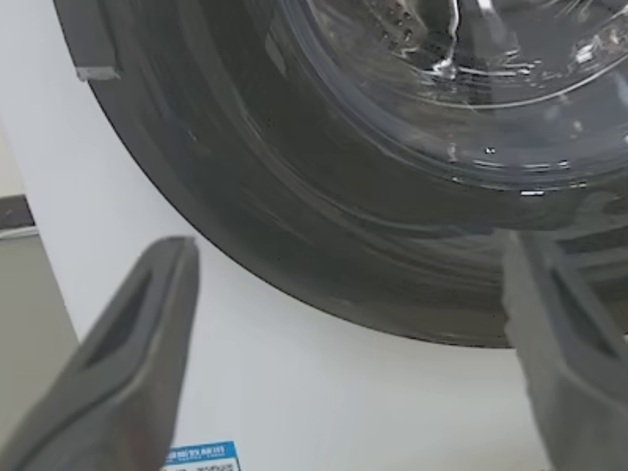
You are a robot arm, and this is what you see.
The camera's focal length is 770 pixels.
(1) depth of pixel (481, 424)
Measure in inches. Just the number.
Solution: 22.6
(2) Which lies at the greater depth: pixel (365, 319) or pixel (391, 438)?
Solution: pixel (391, 438)
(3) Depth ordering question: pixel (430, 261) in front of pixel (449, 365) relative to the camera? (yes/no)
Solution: yes
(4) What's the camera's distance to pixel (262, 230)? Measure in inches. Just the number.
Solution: 17.2
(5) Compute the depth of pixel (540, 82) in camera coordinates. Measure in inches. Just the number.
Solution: 17.9
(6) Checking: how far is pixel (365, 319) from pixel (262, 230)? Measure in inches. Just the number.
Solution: 3.4
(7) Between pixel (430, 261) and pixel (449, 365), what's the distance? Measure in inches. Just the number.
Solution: 4.4
